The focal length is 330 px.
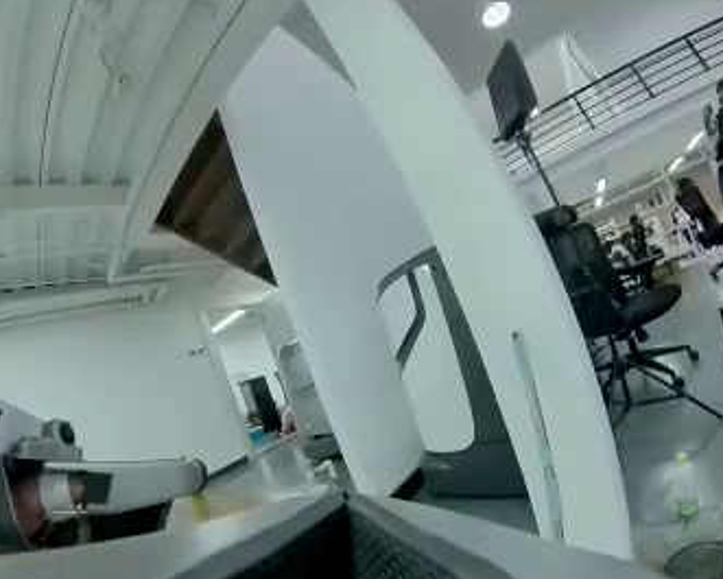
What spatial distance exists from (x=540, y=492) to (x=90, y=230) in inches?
134.89

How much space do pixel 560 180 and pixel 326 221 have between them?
5.430 meters

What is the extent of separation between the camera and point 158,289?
10.766 ft

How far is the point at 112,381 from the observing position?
2.853 metres

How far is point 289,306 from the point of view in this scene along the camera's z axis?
4.869 ft

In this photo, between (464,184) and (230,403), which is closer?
(464,184)

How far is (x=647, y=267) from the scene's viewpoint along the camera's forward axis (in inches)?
66.74

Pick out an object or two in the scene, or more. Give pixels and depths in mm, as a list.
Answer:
- handle (531,431): 669 mm

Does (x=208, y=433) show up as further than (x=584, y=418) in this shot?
Yes

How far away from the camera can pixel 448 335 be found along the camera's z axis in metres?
1.242

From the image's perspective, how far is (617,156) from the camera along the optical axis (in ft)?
16.279

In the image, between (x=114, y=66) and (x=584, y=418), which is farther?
(x=114, y=66)

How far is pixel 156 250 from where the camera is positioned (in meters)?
2.927

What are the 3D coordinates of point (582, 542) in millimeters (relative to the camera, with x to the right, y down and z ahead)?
(546, 594, 578)

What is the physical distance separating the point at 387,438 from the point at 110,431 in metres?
2.965

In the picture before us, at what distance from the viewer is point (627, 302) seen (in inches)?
63.02

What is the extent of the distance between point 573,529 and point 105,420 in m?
3.778

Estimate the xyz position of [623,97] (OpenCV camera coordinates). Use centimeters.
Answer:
(443.4, -339.9, 450.5)
